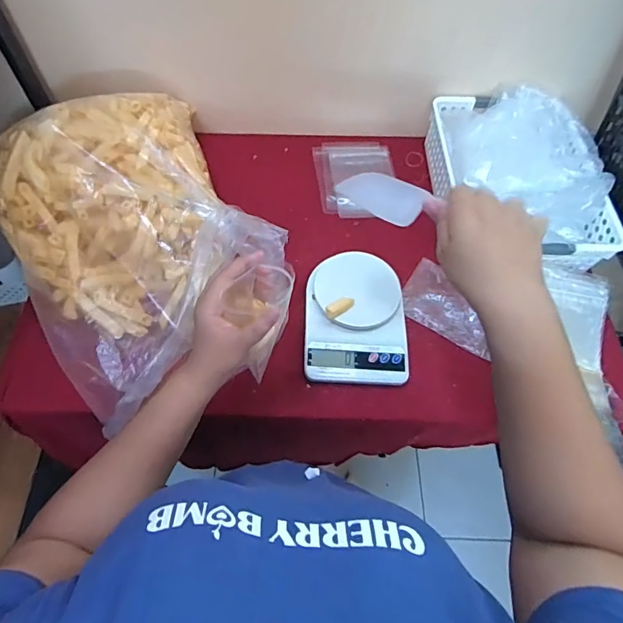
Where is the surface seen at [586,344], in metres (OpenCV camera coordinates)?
(0.352, 0.039, 0.613)

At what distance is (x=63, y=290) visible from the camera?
21.87 inches

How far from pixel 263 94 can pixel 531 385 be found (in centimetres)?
68.4

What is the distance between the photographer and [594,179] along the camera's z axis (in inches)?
23.74

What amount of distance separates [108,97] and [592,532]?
687 millimetres

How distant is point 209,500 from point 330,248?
1.486 feet

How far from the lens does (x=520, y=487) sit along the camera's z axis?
380 mm

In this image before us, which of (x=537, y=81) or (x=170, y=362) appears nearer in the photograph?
(x=170, y=362)

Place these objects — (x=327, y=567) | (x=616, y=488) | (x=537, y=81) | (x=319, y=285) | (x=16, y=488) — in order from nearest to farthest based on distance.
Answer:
1. (x=327, y=567)
2. (x=616, y=488)
3. (x=319, y=285)
4. (x=16, y=488)
5. (x=537, y=81)

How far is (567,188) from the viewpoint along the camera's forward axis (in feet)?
1.987

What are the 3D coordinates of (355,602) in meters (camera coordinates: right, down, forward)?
(0.021, 0.148, 0.239)

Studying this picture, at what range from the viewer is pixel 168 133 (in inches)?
22.86

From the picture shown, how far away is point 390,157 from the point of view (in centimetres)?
77.0

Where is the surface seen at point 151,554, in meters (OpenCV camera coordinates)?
(-0.089, 0.132, 0.244)

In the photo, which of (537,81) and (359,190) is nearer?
(359,190)

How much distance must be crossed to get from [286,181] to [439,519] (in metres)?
1.060

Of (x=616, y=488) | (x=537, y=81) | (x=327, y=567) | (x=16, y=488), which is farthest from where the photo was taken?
(x=537, y=81)

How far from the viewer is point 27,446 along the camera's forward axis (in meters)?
0.696

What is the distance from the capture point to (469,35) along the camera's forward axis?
2.523ft

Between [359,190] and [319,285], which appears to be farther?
[319,285]

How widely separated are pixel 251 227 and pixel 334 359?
0.198 m

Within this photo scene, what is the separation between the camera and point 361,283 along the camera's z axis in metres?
0.608

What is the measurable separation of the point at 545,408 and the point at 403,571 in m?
0.162
